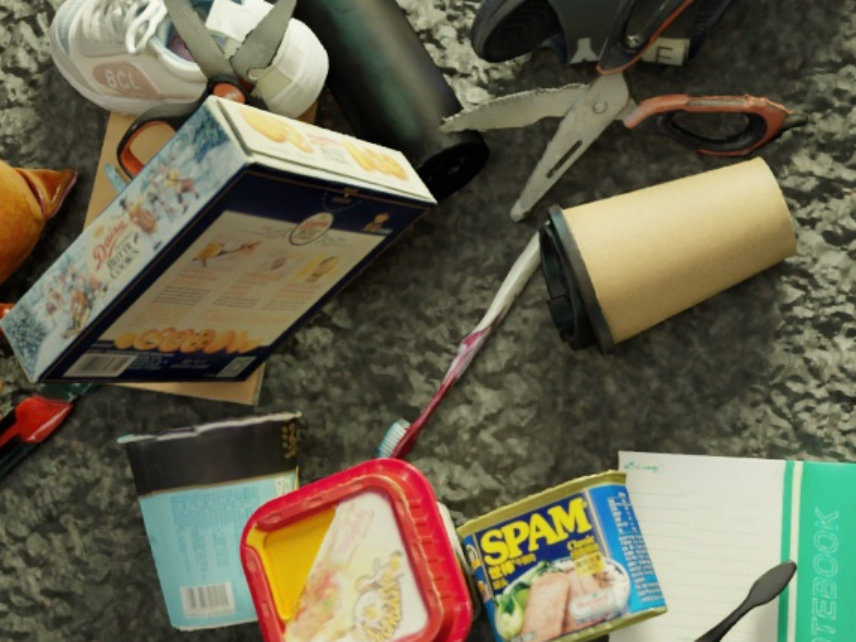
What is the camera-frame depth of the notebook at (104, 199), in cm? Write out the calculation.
Edges: (315, 104), (255, 405)
Physical size parallel to the image plane ≈ 20.3 cm
Apparent size = √((315 - 255)² + (405 - 104)²) = 307 px
Focal length ≈ 1370 px
Depth = focal length × physical size / apparent size = 1370 × 20.3 / 307 = 90.6 cm
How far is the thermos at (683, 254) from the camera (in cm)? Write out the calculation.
Edges: (546, 285), (794, 225)
Physical size parallel to the image plane ≈ 14.7 cm
Apparent size = √((794 - 546)² + (285 - 225)²) = 255 px
Depth = focal length × physical size / apparent size = 1370 × 14.7 / 255 = 79.0 cm
